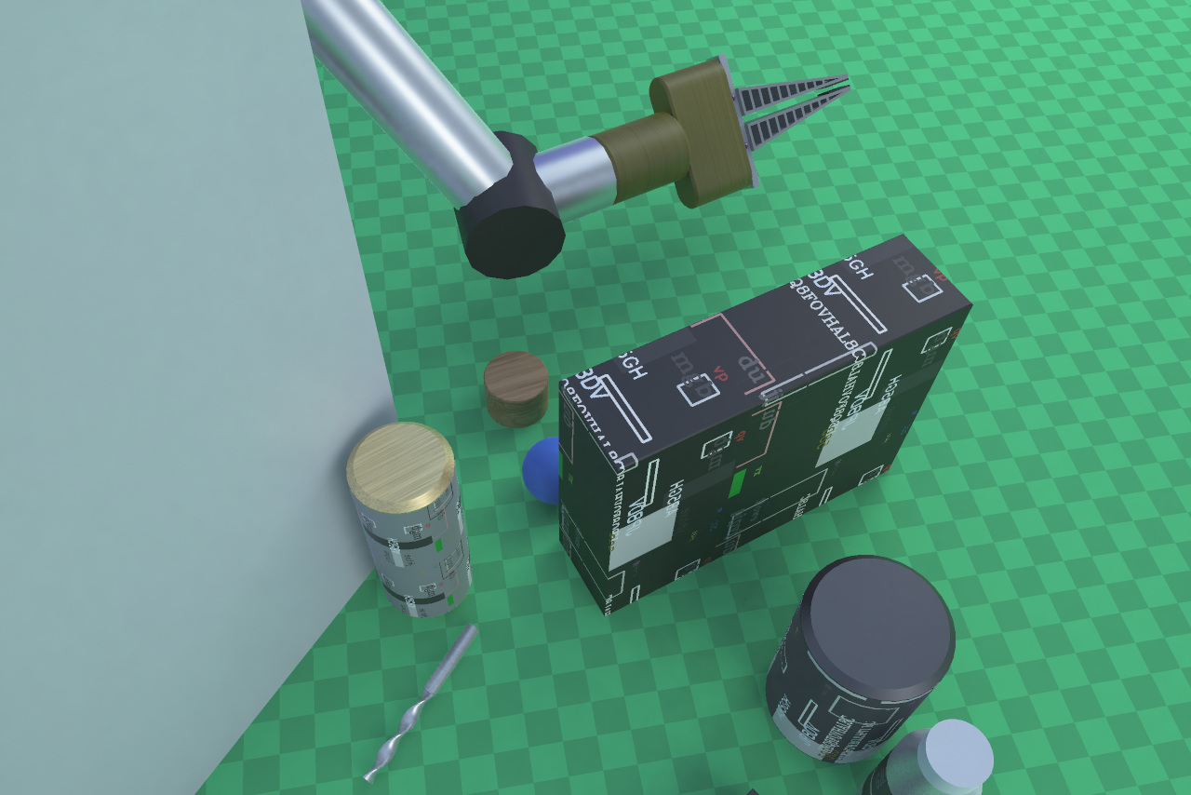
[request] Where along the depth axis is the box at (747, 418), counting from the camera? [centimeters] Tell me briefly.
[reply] Looks like 49.0cm.
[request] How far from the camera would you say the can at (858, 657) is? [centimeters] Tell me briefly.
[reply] About 47.3cm from the camera.
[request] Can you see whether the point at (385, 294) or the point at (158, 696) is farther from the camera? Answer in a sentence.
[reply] The more distant is the point at (385, 294).
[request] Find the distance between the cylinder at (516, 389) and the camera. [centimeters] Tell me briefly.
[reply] Maybe 65.2cm.
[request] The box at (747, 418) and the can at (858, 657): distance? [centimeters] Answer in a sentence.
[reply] They're about 12.2cm apart.
